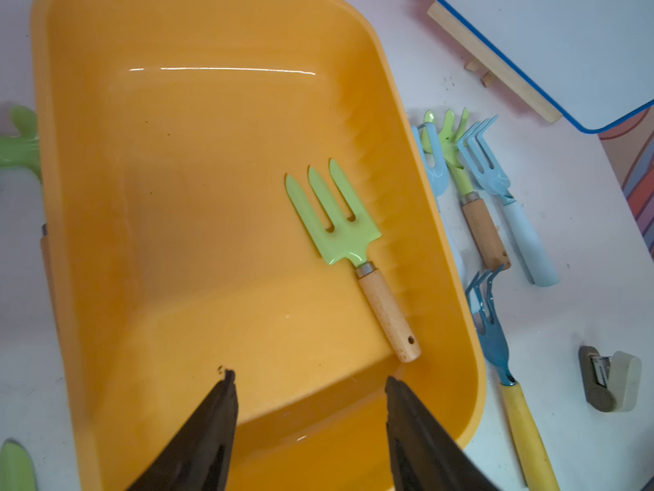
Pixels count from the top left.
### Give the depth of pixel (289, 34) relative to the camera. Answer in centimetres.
24.3cm from the camera.

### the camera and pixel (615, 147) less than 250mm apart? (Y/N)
N

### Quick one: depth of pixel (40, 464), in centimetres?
Approximately 15.9cm.

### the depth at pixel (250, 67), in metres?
Somewhere near 0.260m.

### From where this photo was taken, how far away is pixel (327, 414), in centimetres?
The camera is 23.0cm from pixel (327, 414).

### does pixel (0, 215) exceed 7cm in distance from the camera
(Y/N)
Y

